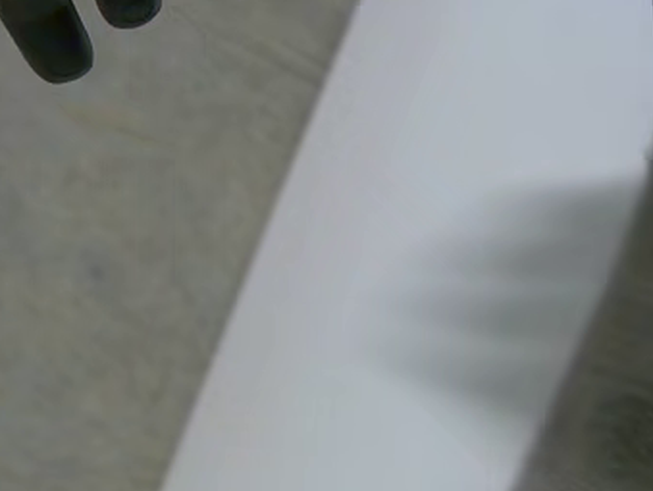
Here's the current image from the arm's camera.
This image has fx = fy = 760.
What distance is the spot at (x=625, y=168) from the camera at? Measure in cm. 23.8 centimetres
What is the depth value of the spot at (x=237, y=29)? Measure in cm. 57.4 centimetres
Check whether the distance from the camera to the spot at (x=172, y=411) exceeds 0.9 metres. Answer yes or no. No
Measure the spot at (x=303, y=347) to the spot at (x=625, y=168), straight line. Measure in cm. 22.7 centimetres
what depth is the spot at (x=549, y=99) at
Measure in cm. 29.4 centimetres
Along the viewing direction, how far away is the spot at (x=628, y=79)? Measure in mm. 255 millimetres
